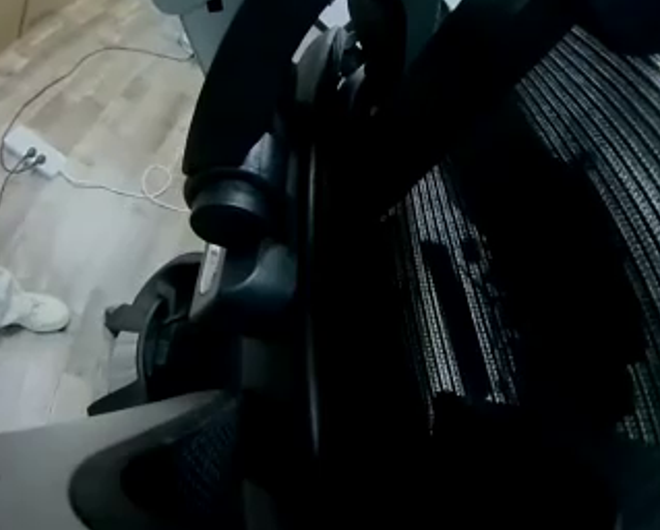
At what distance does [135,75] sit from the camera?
1.22 metres

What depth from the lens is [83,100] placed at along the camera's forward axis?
1001 millimetres

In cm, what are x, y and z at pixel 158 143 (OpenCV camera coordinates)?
(-76.1, -52.1, 122.5)

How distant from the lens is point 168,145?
125.9 cm

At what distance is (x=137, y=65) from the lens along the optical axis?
4.099ft

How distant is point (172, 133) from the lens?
1296mm

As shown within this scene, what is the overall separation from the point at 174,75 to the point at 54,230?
3.501 feet

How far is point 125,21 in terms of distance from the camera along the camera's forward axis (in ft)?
4.09

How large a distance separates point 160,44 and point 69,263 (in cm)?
133.8

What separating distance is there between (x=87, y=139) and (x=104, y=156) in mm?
96

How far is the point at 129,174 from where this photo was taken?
1.08 m

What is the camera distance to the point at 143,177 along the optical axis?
44.36 inches

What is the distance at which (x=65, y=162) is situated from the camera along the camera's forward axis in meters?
0.90

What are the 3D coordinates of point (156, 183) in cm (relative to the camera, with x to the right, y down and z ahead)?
(-71.1, -32.4, 116.0)

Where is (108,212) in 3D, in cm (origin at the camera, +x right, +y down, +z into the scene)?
(-79.4, -17.8, 98.4)
